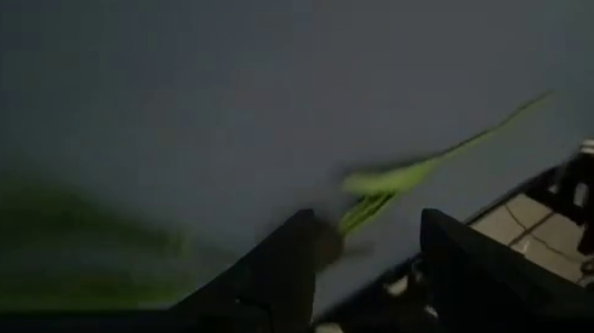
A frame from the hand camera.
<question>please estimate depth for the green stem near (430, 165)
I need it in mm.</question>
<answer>approx. 319 mm</answer>
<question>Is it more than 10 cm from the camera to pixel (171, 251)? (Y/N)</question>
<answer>Y</answer>
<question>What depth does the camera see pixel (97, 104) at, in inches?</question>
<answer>approx. 6.9 in</answer>
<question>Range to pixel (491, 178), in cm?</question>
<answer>approx. 38.6 cm</answer>
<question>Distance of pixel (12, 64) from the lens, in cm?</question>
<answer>approx. 15.6 cm</answer>
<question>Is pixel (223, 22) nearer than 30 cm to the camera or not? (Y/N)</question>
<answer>Y</answer>
